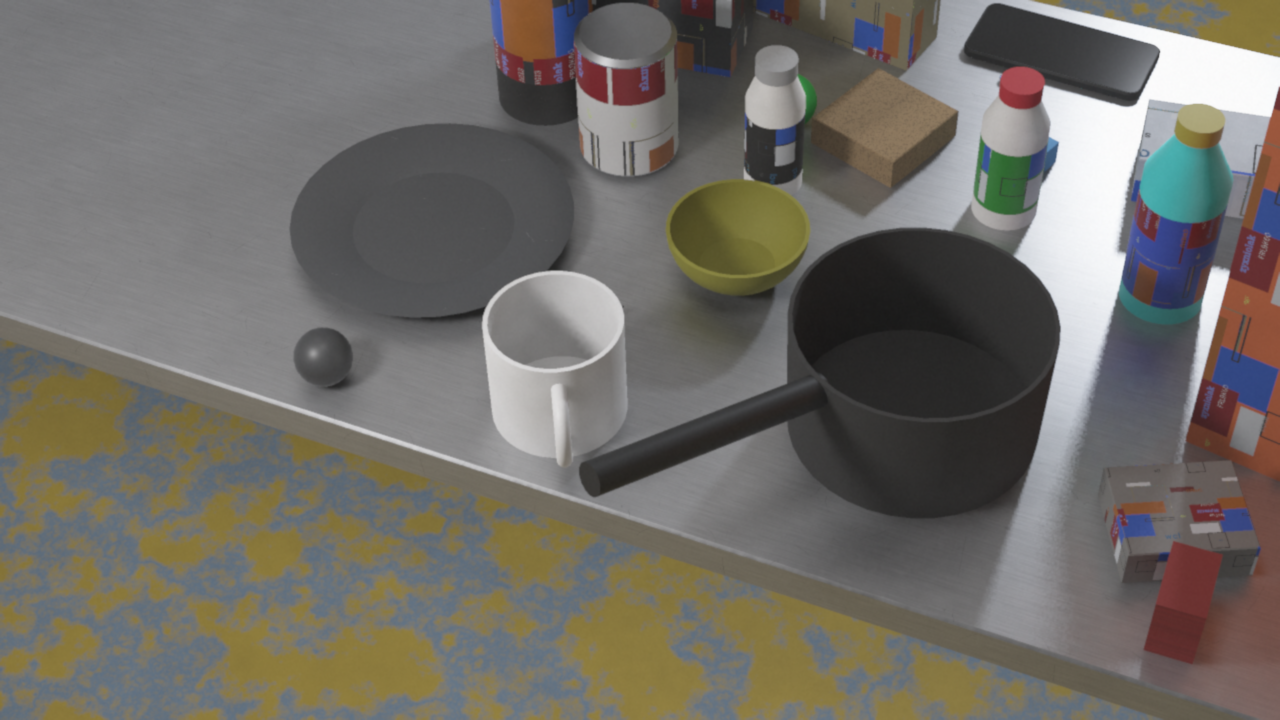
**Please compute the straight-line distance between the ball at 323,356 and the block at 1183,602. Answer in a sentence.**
The direct distance between the ball at 323,356 and the block at 1183,602 works out to 0.57 m.

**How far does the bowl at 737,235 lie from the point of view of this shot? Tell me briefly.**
The bowl at 737,235 sits 1.46 m from the camera.

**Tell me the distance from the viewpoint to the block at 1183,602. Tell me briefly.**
The depth at the block at 1183,602 is 1.18 m.

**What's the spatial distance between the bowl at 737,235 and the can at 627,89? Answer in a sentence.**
The straight-line distance between the bowl at 737,235 and the can at 627,89 is 0.13 m.

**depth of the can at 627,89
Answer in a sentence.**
The can at 627,89 appears at a camera distance of 1.45 m.

